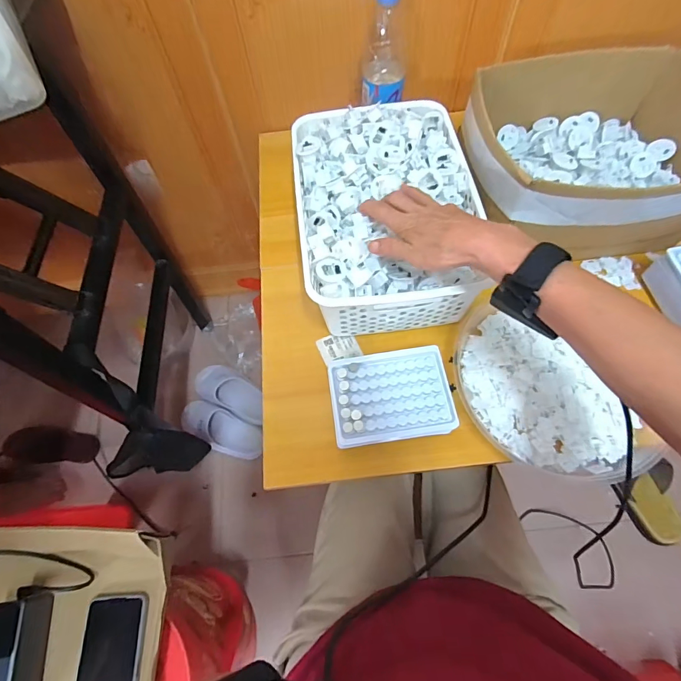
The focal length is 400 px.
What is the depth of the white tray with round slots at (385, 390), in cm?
45.9
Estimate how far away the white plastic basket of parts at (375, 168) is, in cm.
50.6
